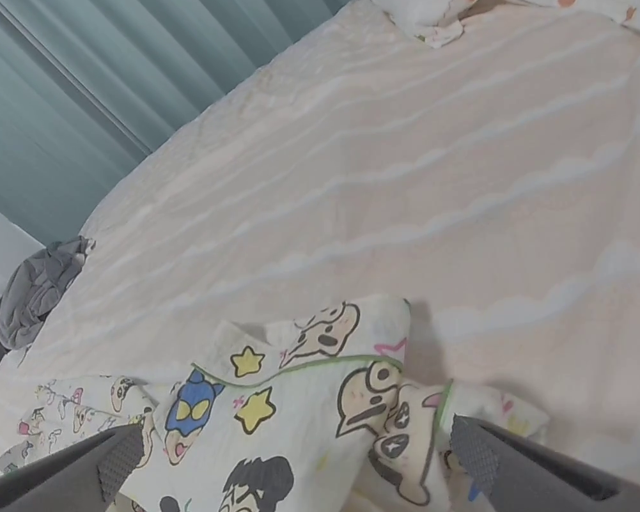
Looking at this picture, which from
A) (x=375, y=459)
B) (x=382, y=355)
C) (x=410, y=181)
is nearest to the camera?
(x=375, y=459)

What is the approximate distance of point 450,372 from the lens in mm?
142

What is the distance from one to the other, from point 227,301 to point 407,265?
0.514 ft

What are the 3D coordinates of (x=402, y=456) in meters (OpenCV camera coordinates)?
(0.031, 0.073, 0.108)

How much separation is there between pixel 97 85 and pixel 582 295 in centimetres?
194.6

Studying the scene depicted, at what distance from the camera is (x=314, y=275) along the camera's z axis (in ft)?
0.773

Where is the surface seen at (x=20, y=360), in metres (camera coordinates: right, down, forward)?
(-0.851, 0.300, 0.692)

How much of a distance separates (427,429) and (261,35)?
5.027 ft

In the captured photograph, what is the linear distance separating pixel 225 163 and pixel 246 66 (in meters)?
1.070

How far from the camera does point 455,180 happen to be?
8.66 inches

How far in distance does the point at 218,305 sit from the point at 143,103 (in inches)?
64.13

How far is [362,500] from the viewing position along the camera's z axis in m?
0.096

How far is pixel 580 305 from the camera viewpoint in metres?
0.126

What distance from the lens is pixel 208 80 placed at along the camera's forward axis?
54.18 inches

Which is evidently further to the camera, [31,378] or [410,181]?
[31,378]

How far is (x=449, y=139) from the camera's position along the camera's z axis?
9.85 inches

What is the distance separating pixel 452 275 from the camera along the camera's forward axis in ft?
0.573

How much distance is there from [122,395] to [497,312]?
0.296m

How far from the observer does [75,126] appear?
1.485m

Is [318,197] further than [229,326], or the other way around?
[318,197]

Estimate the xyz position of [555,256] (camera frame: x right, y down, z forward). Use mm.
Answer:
(117, 0, 146)

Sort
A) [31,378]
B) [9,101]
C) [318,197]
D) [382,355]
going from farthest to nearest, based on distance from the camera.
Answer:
[9,101] → [31,378] → [318,197] → [382,355]

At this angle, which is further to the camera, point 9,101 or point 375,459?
point 9,101
